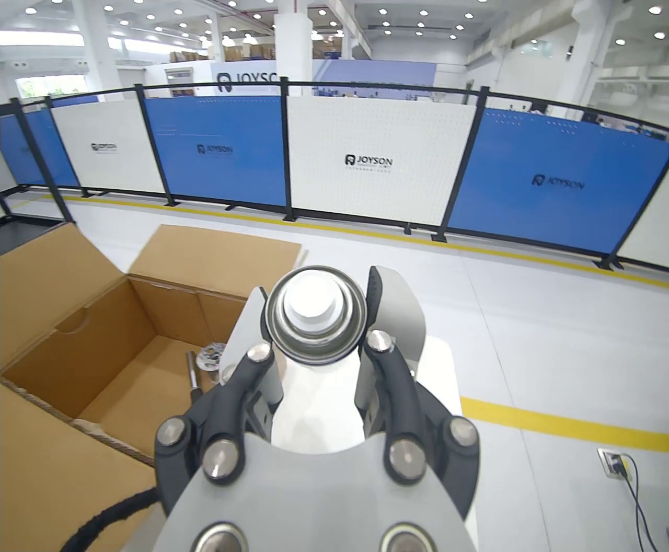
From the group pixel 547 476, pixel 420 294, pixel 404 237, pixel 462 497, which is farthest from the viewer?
pixel 404 237

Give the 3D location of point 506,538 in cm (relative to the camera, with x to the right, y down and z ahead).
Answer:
(56.2, 78.3, 71.1)

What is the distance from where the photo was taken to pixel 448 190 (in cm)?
209.2

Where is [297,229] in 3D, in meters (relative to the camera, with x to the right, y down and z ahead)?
(-0.257, -0.446, 2.297)

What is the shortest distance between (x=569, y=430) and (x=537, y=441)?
0.183m

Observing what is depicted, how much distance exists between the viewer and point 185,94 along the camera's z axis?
2.260 meters

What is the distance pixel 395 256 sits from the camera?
198.5 cm

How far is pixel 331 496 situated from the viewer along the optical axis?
55 millimetres

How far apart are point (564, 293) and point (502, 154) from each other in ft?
3.663

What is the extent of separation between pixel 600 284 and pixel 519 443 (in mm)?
1772

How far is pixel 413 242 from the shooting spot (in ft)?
7.173

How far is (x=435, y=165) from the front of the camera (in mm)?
2015

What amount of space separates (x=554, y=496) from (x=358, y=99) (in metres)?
2.478

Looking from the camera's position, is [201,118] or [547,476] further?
[201,118]

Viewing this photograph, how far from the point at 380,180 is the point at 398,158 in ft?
0.756

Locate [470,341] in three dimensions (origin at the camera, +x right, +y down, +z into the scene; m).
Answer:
(0.784, 0.332, 1.352)

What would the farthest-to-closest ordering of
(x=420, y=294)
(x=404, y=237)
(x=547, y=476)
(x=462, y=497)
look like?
(x=404, y=237) > (x=420, y=294) > (x=547, y=476) > (x=462, y=497)

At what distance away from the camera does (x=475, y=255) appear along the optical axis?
204.6 centimetres

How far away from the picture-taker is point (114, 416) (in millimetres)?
395

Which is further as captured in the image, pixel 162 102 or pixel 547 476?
pixel 162 102

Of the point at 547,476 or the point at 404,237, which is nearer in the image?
the point at 547,476

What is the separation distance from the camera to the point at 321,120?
80.94 inches

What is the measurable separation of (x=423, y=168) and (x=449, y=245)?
69.3 cm
